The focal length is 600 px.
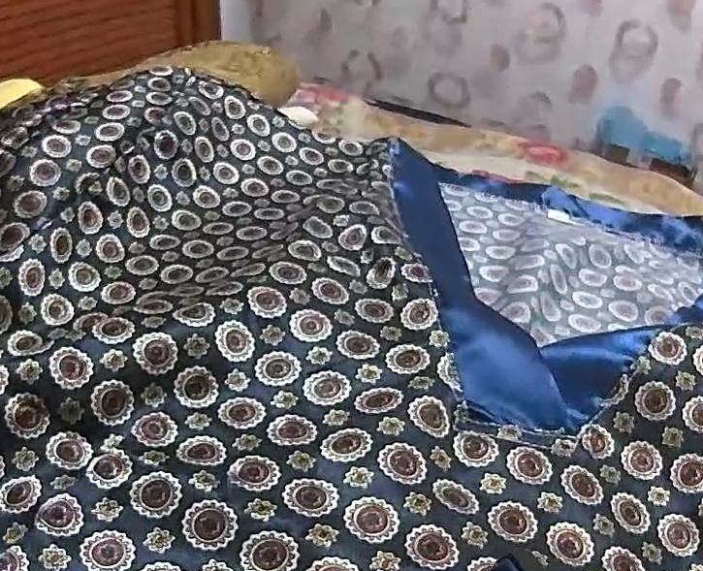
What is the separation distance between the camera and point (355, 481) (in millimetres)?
176

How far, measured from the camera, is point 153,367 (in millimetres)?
196

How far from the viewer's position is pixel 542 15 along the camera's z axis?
1.816 meters

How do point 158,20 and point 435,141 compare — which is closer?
point 158,20

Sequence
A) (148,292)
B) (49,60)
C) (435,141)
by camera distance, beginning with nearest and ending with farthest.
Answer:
(148,292)
(49,60)
(435,141)

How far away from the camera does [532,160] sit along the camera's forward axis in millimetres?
1305

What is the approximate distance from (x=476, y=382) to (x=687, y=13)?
202.7 cm

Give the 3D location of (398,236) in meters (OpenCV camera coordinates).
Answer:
(0.022, -0.024, 0.283)

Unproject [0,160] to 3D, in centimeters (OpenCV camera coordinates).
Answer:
(-16.2, -6.5, 24.4)

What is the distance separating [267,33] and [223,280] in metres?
2.215

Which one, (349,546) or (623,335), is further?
(623,335)

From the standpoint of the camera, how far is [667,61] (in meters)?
1.712

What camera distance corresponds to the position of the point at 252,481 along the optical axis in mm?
173

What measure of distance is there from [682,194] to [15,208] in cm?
139.3

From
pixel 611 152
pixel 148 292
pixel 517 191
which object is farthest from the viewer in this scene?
pixel 611 152

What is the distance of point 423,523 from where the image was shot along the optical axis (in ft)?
0.544

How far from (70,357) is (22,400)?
2.3 centimetres

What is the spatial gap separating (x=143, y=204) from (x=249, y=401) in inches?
5.36

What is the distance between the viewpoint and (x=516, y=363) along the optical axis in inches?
8.24

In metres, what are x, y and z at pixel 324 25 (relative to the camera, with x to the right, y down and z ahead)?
(-0.066, -0.984, 2.110)

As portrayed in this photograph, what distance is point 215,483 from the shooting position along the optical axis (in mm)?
171

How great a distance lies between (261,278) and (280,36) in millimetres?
2195
